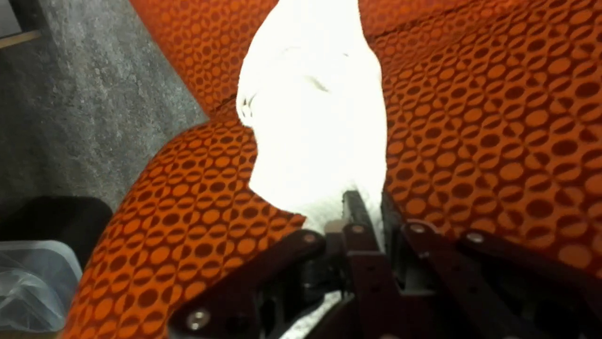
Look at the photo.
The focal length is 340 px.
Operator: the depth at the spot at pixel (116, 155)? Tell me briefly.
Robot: 124.1 cm.
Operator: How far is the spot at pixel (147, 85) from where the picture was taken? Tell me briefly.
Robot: Roughly 110.2 cm from the viewpoint.
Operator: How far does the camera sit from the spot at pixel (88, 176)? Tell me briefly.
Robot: 129.5 cm, roughly.
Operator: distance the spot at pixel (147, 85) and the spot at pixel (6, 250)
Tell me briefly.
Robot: roughly 66.5 cm
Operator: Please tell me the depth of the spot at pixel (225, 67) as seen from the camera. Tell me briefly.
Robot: 50.2 cm from the camera.
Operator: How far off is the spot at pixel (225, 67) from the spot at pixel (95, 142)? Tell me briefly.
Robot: Roughly 95.1 cm in a straight line.
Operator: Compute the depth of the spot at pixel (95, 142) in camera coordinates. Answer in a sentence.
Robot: Its depth is about 122.1 cm.
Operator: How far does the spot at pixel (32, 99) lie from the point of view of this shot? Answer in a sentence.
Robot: It's about 114.7 cm away.
